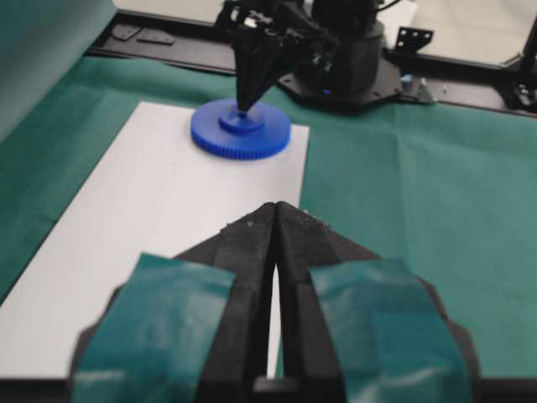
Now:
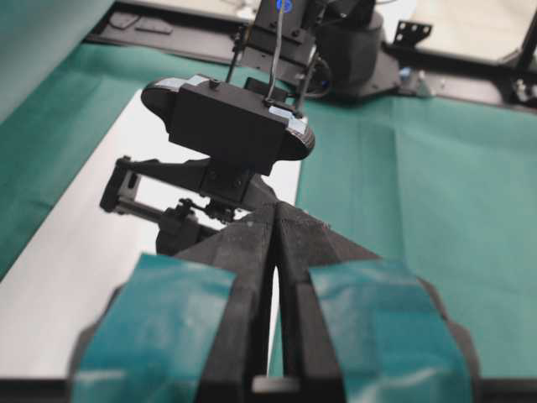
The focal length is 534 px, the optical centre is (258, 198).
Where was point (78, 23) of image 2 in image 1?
[80, 37]
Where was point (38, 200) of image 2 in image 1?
[42, 214]
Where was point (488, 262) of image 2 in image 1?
[493, 269]
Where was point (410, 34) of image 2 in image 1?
[411, 40]
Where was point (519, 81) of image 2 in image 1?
[522, 85]
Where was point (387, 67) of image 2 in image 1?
[388, 74]
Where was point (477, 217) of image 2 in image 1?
[480, 223]
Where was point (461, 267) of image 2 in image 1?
[466, 274]
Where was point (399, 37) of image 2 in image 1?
[400, 43]
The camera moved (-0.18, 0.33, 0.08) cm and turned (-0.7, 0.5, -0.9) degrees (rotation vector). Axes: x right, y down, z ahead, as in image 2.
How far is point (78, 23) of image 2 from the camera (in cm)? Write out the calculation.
Same point in image 1: (80, 37)
Lens distortion: small
Without the rotation = (80, 37) rotated by (0.7, -0.5, 0.9) degrees = (77, 27)
Shift in y = 27 - 23 = 4 px, too small to triangulate
Depth ≈ 78.7 cm
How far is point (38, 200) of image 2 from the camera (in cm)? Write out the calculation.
Same point in image 1: (42, 214)
Lens distortion: small
Without the rotation = (42, 214) rotated by (0.7, -0.5, 0.9) degrees = (36, 204)
Shift in y = 204 - 200 = 4 px, too small to triangulate
Depth ≈ 49.2 cm
